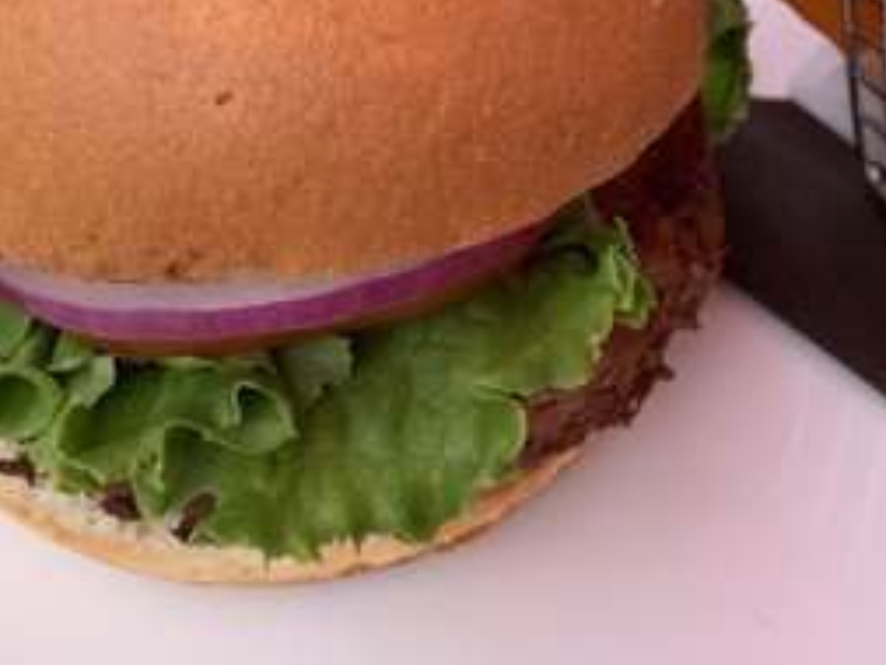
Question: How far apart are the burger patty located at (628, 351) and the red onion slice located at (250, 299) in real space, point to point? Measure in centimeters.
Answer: Approximately 5.2 centimeters

